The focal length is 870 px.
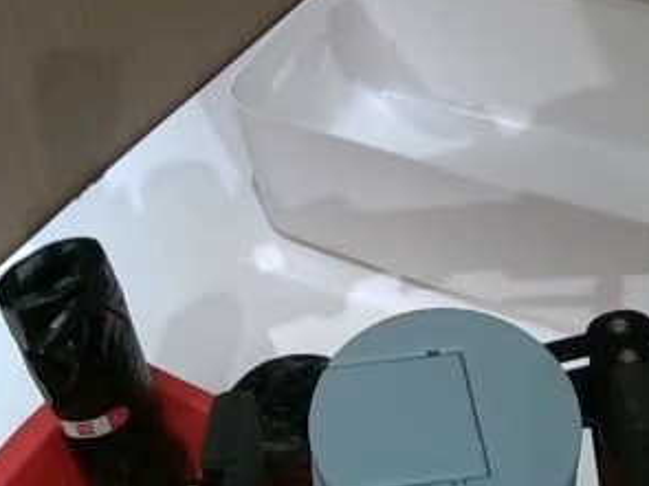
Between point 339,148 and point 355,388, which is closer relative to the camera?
point 355,388

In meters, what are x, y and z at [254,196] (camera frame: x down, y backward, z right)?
(-0.034, -0.636, -0.050)

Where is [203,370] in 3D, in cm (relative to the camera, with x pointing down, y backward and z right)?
(7.4, -53.9, -7.1)

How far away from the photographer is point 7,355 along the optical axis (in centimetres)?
56.3

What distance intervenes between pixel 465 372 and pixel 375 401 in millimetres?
18

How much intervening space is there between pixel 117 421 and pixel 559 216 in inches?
9.40

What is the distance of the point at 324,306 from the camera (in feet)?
1.848

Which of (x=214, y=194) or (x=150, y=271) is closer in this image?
(x=150, y=271)

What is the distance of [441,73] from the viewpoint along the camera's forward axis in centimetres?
66.8

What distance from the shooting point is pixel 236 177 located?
2.142 ft

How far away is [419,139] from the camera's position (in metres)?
0.662

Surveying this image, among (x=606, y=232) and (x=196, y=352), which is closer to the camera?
(x=606, y=232)

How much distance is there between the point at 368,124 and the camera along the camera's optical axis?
675 millimetres

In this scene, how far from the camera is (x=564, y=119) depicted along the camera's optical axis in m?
0.646

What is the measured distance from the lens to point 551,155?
641 millimetres

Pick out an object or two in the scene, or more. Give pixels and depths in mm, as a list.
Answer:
- white box [355,190]: 523 mm

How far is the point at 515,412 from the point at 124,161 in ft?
1.812

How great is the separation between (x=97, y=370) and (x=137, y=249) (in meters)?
0.231
